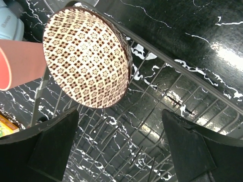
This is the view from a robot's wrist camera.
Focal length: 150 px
Am I right that the beige-brown patterned bowl at (87, 57) is closer to the camera than the point at (80, 171), or not? -> yep
Am I right that the point at (191, 99) is closer to the camera than the point at (216, 27), or not? -> nope
Am I right that the point at (136, 176) is closer to the camera than the point at (227, 25), or not? -> nope
Am I right that the point at (214, 67) is closer to the camera than the point at (11, 170), or not? -> nope
What is the distance between the beige-brown patterned bowl at (87, 57) and the point at (214, 67), measured point to point in cm? -> 18.7 centimeters
How much distance lies between the point at (227, 25) and the point at (136, 176), point to point in cm? -> 35.2 centimeters
